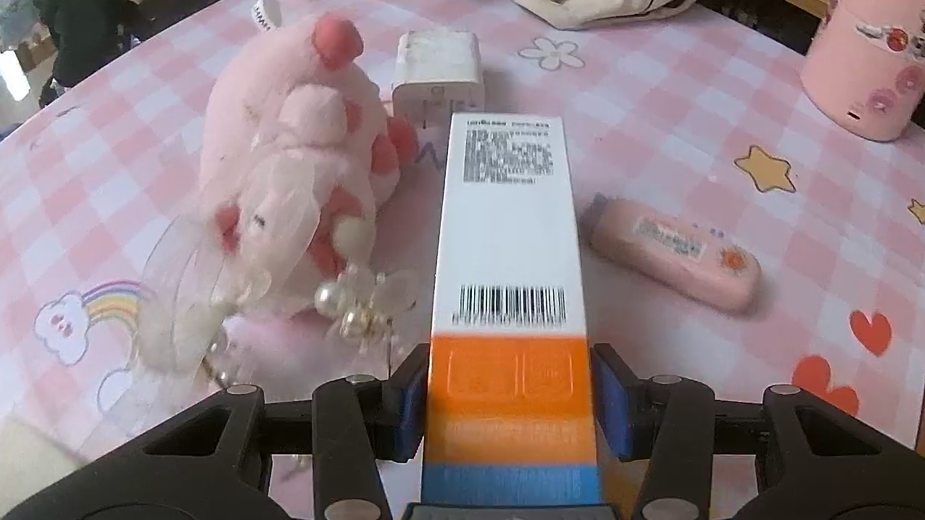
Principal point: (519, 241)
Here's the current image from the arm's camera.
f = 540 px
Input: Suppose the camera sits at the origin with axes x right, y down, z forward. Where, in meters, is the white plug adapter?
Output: (-0.033, -0.074, 0.250)
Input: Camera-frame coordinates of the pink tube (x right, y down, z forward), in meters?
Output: (0.063, 0.011, 0.200)
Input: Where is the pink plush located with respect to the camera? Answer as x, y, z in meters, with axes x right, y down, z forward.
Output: (-0.068, -0.019, 0.160)
